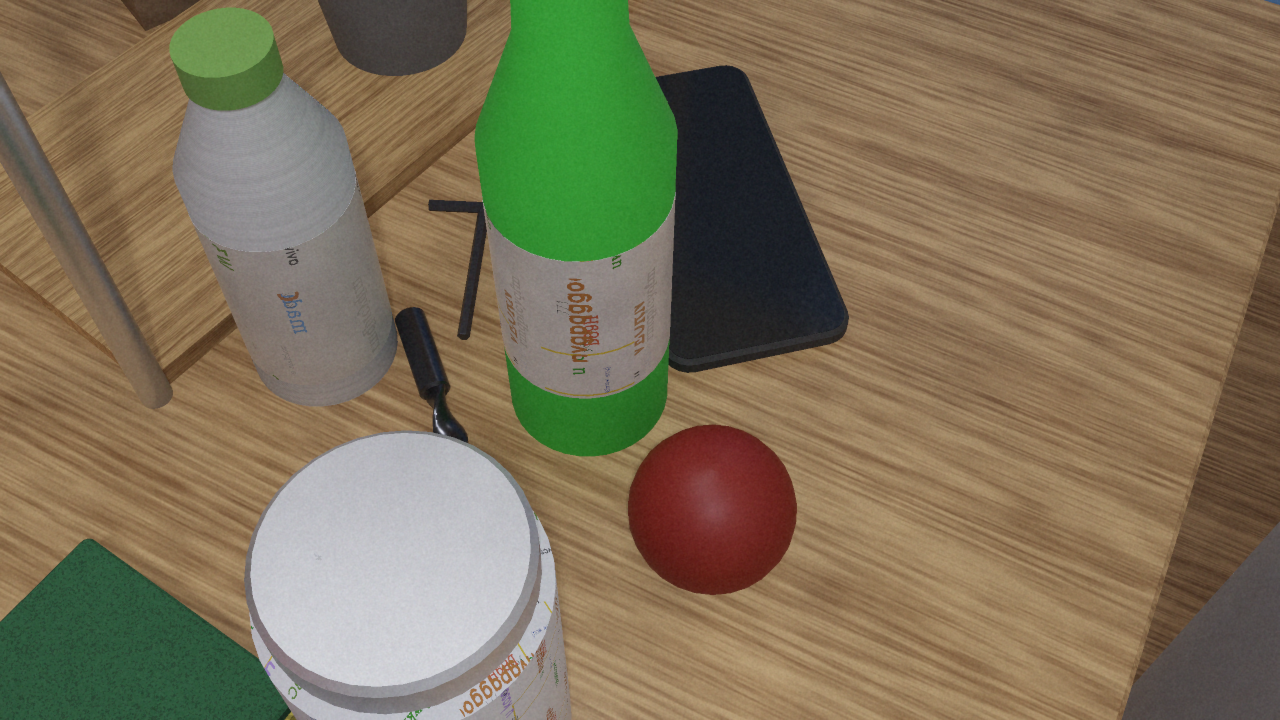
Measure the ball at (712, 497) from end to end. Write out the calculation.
Actual size ~ 5.5 cm
Edges: (712, 424), (712, 594)
Size in the image = 594 - 424 = 170 px
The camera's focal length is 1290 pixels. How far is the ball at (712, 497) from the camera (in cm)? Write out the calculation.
Distance = focal length * actual size / size in the image = 1290 * 5.5 / 170 = 41.7 cm
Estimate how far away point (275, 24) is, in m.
0.595
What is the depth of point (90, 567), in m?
0.408
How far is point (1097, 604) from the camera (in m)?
0.444
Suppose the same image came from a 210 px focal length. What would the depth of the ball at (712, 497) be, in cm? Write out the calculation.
Distance = focal length * actual size / size in the image = 210 * 5.5 / 170 = 6.8 cm
